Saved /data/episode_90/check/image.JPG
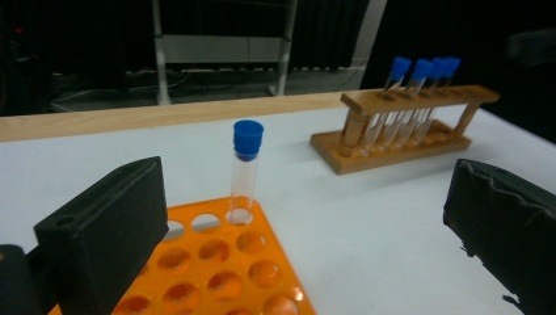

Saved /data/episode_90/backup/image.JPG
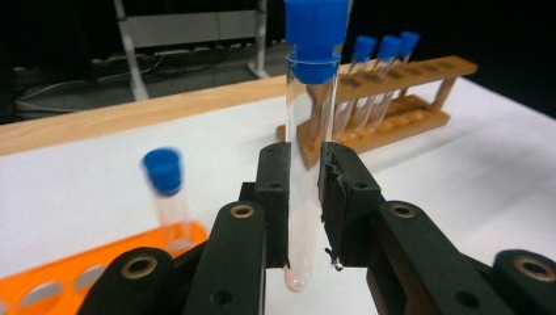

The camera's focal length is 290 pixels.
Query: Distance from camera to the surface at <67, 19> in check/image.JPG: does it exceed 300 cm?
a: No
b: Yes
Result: a
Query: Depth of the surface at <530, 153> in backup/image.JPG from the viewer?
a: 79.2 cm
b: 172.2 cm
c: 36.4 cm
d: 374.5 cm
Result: c
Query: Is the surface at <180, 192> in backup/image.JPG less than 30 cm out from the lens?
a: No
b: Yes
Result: b
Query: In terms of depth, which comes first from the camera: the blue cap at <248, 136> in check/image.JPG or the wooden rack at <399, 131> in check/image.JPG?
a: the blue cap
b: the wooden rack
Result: a
